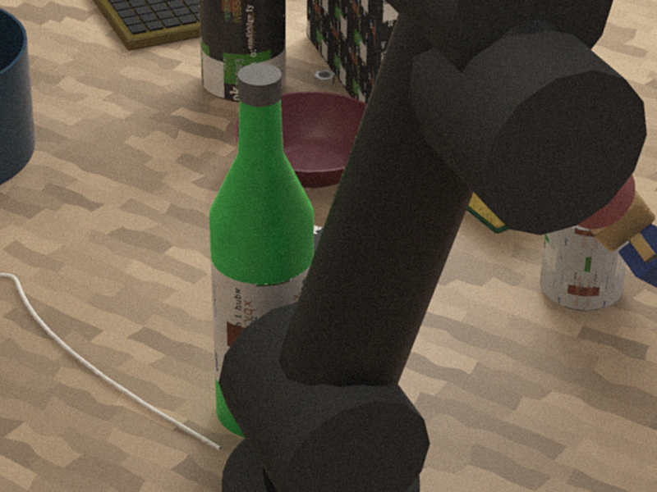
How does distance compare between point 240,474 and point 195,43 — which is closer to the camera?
point 240,474

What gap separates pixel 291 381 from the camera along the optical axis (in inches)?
43.25

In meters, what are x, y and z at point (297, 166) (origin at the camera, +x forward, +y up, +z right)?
(1.571, 0.076, -0.030)

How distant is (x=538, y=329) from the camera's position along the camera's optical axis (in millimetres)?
1377

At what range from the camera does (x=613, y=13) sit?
1849 millimetres

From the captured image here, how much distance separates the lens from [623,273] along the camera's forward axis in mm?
1391

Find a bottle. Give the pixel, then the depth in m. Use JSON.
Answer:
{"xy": [256, 224], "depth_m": 1.149}

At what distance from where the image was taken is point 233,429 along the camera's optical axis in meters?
1.263

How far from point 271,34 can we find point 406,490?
0.621 m

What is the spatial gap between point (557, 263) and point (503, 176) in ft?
1.501

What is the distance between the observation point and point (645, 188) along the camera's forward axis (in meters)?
1.556

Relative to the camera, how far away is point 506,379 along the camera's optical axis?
132.3cm

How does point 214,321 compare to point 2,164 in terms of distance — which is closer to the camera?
point 214,321

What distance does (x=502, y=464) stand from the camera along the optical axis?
1.241m

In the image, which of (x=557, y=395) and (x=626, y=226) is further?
(x=557, y=395)

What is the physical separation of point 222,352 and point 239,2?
0.494 meters

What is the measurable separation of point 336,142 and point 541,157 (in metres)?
0.677

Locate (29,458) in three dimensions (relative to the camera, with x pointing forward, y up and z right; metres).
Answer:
(1.239, -0.162, -0.226)
